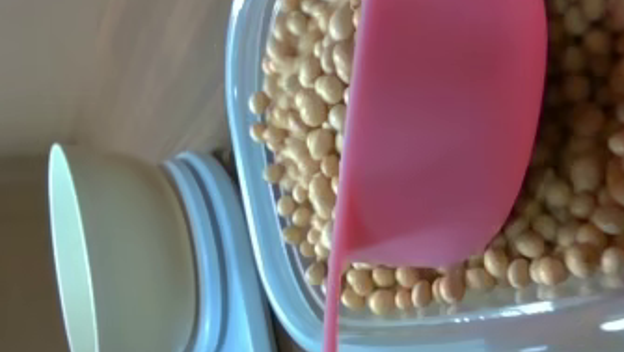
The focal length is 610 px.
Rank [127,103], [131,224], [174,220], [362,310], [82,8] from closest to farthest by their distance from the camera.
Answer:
1. [362,310]
2. [131,224]
3. [174,220]
4. [127,103]
5. [82,8]

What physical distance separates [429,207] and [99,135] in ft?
2.60

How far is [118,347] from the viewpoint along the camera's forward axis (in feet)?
1.07

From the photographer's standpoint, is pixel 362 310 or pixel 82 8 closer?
pixel 362 310

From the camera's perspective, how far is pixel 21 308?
106.8cm

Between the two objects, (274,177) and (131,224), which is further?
(131,224)

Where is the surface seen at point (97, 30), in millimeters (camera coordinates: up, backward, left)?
(179, -775, 266)

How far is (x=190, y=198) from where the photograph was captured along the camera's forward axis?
1.208 feet

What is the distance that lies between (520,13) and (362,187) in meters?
0.04

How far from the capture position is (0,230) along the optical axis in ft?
3.55

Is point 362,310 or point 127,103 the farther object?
point 127,103

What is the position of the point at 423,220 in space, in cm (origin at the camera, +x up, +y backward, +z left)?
(-0.8, -11.0, -2.0)

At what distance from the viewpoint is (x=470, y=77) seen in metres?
0.10

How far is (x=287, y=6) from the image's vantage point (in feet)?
0.58

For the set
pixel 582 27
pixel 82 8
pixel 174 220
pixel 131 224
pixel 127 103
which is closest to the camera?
pixel 582 27

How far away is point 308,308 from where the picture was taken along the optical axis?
169mm

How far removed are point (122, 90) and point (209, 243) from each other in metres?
0.38

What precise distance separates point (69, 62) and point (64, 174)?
1.533ft

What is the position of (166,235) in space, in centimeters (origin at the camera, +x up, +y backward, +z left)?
(-3.5, -35.0, 8.4)

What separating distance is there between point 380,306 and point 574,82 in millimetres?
66

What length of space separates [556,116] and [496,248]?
3.1 cm

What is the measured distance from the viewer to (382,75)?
102 mm

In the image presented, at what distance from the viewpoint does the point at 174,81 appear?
506mm
